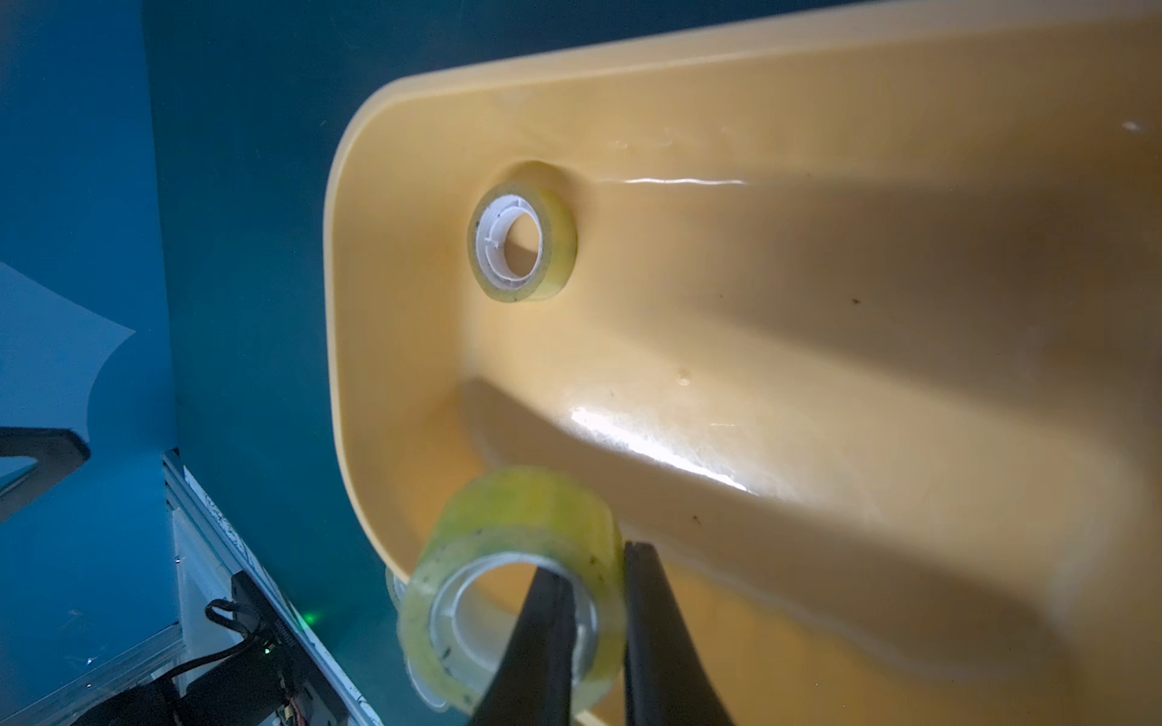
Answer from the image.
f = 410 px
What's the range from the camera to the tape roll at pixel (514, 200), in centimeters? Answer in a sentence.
The tape roll at pixel (514, 200) has a depth from the camera of 15 centimeters.
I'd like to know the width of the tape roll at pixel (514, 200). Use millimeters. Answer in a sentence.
The tape roll at pixel (514, 200) measures 44 millimeters across.
